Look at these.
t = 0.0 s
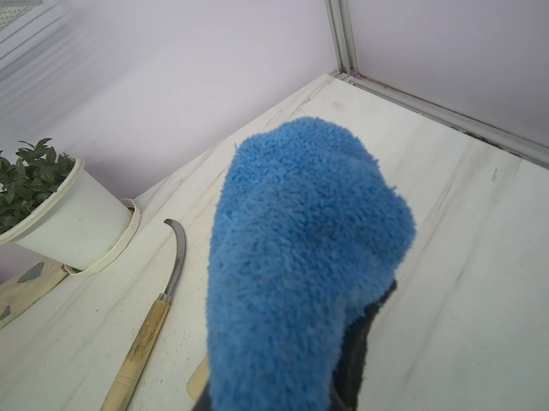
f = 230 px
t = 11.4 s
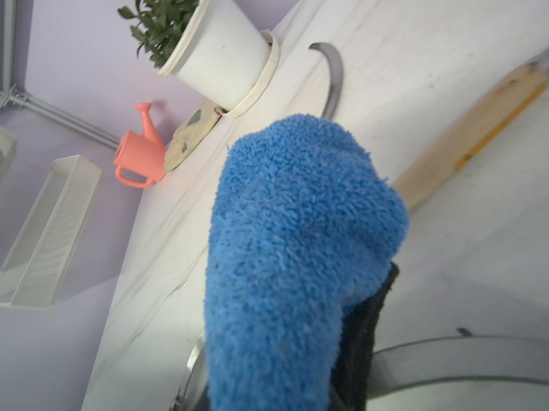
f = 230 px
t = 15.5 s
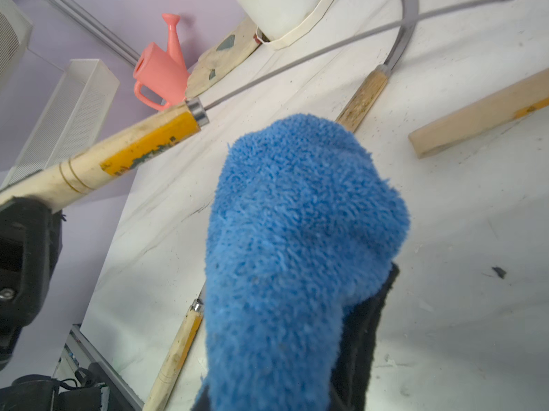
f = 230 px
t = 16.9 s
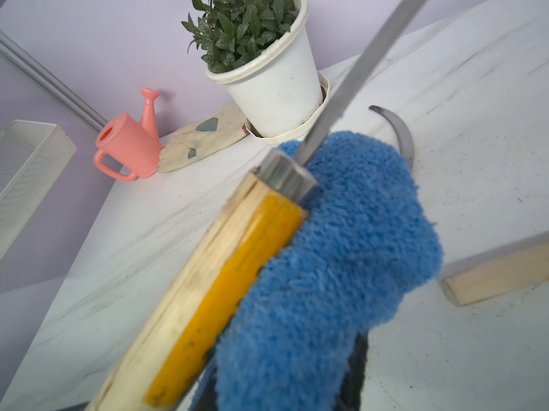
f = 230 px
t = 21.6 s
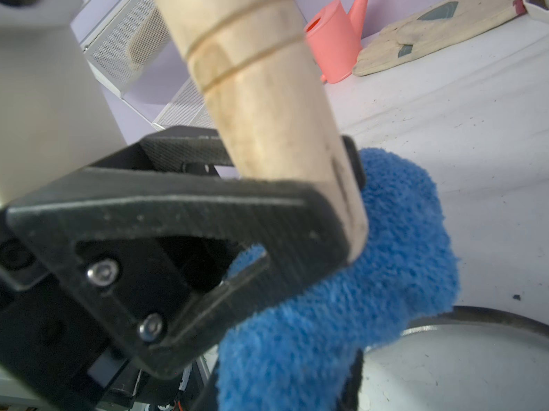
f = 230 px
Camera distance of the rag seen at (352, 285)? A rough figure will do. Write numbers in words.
Fifty-seven millimetres.
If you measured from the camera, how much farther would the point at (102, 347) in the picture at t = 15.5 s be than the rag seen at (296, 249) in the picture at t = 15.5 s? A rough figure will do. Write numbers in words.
Three hundred ninety-four millimetres.
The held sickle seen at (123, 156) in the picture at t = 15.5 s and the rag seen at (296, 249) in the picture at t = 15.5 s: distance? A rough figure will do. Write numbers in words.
One hundred thirty-three millimetres.
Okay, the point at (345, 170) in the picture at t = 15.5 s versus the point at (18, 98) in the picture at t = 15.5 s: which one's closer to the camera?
The point at (345, 170) in the picture at t = 15.5 s.
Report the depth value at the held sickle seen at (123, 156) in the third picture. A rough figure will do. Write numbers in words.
One hundred thirty-eight millimetres.
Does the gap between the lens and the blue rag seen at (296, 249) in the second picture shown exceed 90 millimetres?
No.
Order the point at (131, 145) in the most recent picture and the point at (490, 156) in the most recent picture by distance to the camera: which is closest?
The point at (131, 145) in the most recent picture.
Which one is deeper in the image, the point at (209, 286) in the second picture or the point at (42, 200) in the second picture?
The point at (42, 200) in the second picture.
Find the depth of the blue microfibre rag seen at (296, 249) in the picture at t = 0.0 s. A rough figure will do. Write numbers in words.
Sixty millimetres.
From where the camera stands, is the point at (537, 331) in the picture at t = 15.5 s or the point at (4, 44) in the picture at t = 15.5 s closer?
The point at (537, 331) in the picture at t = 15.5 s.
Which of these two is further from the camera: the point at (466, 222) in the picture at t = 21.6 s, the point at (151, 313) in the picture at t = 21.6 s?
The point at (466, 222) in the picture at t = 21.6 s.
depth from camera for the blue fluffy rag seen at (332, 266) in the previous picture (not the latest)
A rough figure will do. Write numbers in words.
Fifty-six millimetres.
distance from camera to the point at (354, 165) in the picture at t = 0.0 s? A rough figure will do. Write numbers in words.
Seventy-two millimetres.
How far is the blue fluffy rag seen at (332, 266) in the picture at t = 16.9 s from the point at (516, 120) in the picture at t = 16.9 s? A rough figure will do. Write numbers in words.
Three hundred thirty-four millimetres.
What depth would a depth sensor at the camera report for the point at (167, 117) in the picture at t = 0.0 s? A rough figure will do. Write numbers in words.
Four hundred eighty-eight millimetres.
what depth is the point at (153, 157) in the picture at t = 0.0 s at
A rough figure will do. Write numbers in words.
Five hundred twenty-two millimetres.
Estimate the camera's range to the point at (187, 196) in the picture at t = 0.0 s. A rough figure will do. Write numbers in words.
Four hundred fifty-two millimetres.
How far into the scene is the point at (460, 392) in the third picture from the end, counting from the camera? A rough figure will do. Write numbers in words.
One hundred fifty-four millimetres.
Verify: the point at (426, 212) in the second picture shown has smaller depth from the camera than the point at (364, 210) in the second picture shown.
No.
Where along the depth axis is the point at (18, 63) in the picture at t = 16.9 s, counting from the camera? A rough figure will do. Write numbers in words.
Five hundred two millimetres.
